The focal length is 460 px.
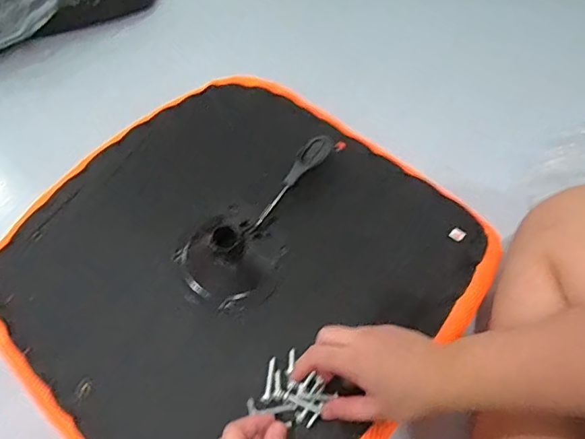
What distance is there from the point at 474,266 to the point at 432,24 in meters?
0.487

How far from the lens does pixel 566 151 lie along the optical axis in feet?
1.934

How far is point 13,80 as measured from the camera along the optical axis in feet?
2.659

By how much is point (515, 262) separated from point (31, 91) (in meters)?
0.831

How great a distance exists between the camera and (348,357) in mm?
371

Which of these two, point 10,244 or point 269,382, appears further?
point 10,244

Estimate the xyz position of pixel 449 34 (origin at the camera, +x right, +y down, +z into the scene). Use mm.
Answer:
(266, -315, 787)

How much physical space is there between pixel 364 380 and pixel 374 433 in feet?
0.266

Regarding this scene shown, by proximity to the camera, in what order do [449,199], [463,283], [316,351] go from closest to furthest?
[316,351]
[463,283]
[449,199]

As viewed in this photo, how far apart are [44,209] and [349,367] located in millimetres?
408

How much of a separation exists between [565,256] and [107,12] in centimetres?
81.6

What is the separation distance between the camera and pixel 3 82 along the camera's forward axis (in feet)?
2.637

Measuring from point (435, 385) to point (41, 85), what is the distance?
831 mm

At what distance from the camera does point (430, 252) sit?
50.6 centimetres

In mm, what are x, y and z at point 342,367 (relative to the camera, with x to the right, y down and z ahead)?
(40, 118, 371)

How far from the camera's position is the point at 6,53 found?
0.789 m

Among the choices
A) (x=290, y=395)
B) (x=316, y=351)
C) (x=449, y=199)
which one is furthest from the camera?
(x=449, y=199)

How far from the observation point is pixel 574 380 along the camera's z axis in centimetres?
30.3

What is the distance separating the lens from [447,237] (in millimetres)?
506

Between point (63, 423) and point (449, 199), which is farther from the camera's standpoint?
point (449, 199)

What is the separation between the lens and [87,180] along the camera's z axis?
0.579 metres

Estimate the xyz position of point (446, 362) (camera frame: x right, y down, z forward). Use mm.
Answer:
(114, 106, 344)

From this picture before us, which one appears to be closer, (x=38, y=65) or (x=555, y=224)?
(x=555, y=224)
